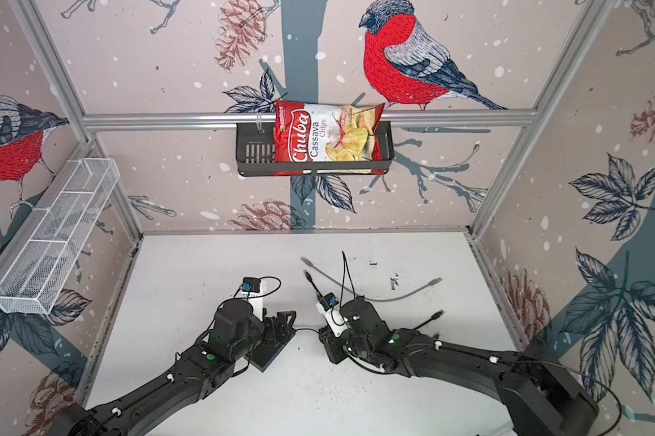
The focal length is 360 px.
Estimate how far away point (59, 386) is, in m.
0.87
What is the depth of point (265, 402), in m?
0.86
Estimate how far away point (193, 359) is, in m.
0.61
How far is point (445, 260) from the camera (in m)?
1.17
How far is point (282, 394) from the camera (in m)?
0.88
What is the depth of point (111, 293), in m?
1.14
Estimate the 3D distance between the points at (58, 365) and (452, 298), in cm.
108.5
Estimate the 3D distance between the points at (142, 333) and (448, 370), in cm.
79.3
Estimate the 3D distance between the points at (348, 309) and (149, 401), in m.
0.39
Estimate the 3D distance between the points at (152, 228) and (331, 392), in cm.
84.4
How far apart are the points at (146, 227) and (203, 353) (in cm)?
78.4
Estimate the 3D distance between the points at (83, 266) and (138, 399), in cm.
63.4
